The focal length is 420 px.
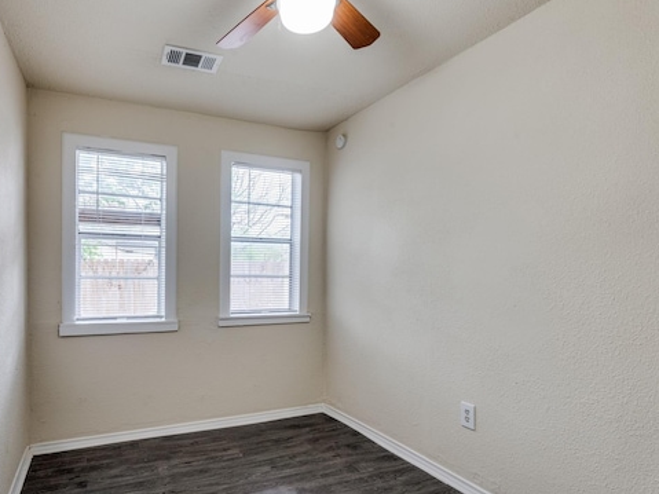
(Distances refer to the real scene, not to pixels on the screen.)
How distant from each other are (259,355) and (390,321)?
1146mm

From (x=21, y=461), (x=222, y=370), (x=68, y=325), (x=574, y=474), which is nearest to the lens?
(x=574, y=474)

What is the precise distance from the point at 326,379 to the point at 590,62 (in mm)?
2846

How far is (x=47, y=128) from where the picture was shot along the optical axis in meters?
2.69

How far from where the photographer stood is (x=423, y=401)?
267 centimetres

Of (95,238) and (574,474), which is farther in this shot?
(95,238)

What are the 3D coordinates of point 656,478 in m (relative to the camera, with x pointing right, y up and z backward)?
(1.20, -0.86, -1.67)

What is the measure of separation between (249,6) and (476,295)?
6.09 feet

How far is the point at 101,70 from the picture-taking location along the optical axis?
8.08 feet

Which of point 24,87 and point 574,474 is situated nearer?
point 574,474

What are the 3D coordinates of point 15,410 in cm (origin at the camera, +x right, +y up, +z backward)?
(-176, -92, -216)

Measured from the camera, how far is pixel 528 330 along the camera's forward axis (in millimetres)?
2119

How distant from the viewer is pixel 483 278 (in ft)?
7.68

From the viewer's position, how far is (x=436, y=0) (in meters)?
1.99

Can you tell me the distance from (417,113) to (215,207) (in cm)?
162

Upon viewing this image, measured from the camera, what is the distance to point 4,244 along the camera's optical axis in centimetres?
195

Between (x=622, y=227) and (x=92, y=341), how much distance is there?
3064 mm

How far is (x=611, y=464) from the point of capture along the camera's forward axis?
70.5 inches

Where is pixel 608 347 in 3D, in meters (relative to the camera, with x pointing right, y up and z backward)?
(1.13, -0.41, -1.83)

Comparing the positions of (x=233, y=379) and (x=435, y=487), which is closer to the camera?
(x=435, y=487)

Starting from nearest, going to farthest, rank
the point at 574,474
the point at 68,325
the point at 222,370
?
the point at 574,474, the point at 68,325, the point at 222,370

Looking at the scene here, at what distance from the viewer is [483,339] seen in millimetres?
2328

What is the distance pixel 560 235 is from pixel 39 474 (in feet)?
10.2
